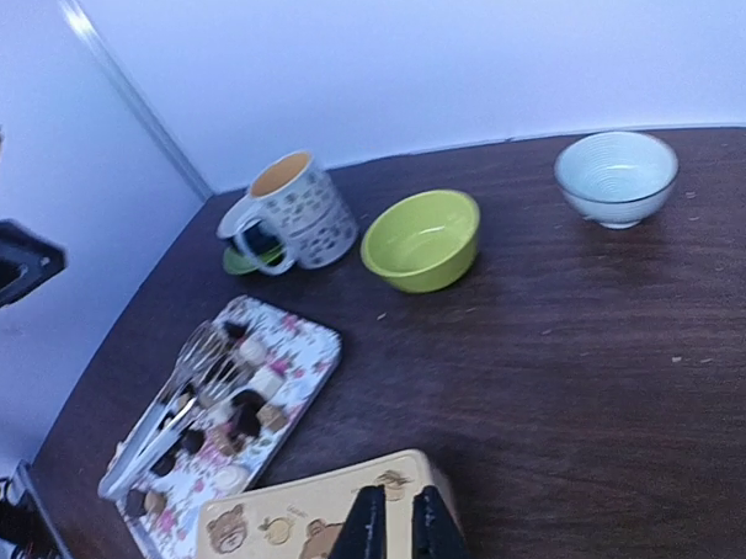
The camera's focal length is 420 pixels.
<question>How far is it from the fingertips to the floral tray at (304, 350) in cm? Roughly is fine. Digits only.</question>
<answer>33</answer>
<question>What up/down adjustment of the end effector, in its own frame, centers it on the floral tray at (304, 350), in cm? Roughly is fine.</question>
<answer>14 down</answer>
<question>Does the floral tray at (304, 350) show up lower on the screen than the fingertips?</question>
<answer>no</answer>
